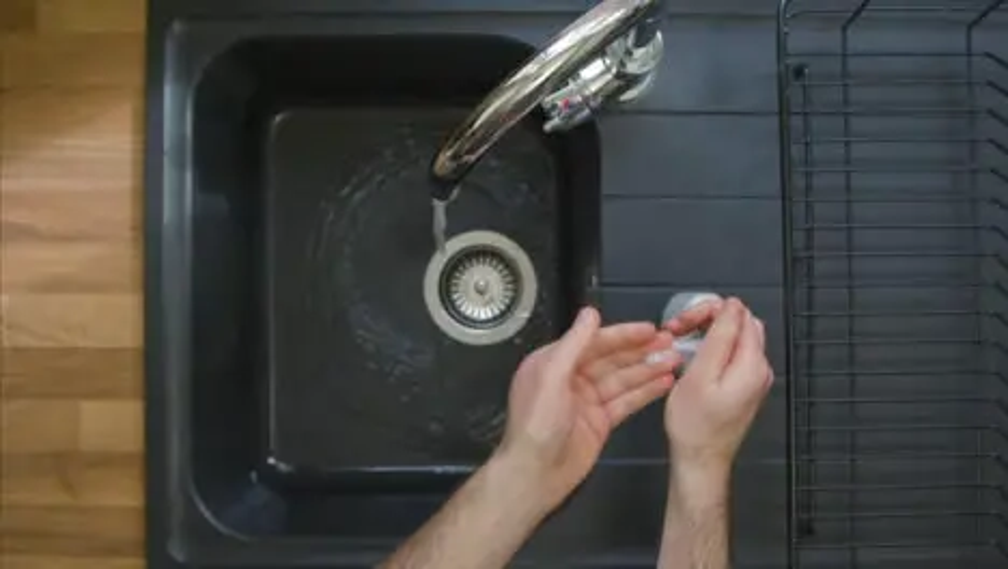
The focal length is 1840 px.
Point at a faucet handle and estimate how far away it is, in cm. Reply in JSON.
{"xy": [604, 82], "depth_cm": 156.9}
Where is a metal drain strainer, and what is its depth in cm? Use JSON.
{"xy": [481, 287], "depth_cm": 177.2}
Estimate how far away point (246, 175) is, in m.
1.769
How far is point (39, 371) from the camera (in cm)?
166.3
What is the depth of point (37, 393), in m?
1.662
